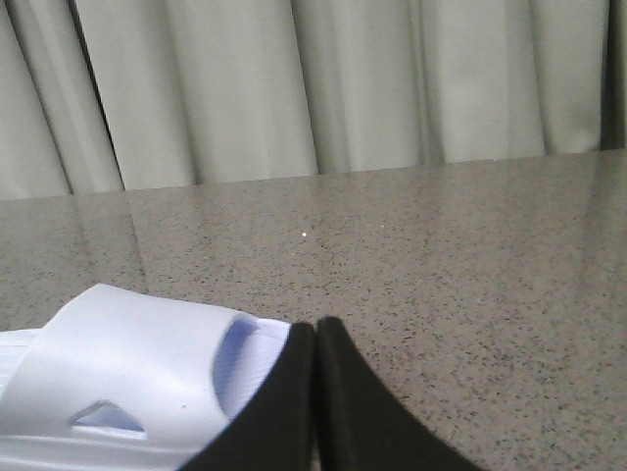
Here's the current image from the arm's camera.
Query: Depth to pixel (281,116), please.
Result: approximately 0.606 m
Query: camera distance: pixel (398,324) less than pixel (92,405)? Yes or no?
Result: no
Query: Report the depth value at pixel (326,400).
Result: approximately 0.083 m
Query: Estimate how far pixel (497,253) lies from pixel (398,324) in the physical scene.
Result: approximately 0.123 m
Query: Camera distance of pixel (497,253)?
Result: approximately 0.369 m
